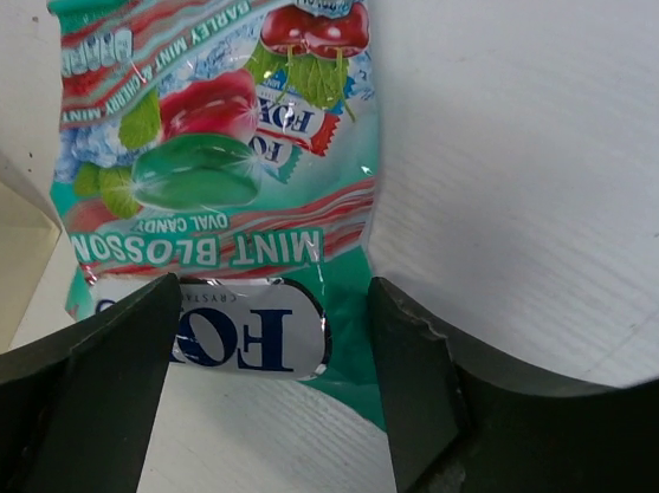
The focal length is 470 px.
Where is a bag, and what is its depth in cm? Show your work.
Location: (217, 161)
Endpoints: (51, 191), (374, 186)
Size in the image = √((374 - 51)² + (191 - 186)²) = 323 px
Real size ≈ 11.8 cm
Depth = focal length · real size / size in the image = 470 · 11.8 / 323 = 17.2 cm
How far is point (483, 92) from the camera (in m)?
0.152
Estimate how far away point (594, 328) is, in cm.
14.1
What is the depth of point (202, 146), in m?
0.160
